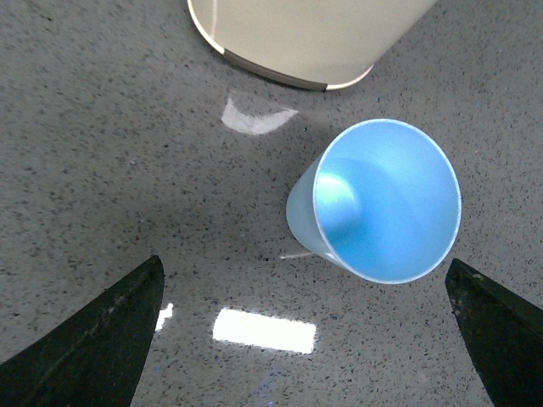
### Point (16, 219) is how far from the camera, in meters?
roughly 0.193 meters

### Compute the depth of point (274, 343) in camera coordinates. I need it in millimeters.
roughly 222 millimeters

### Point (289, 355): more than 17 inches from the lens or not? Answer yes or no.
no

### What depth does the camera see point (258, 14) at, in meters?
roughly 0.174 meters

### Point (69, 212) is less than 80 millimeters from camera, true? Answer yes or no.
no

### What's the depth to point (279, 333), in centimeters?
roughly 22.3 centimeters

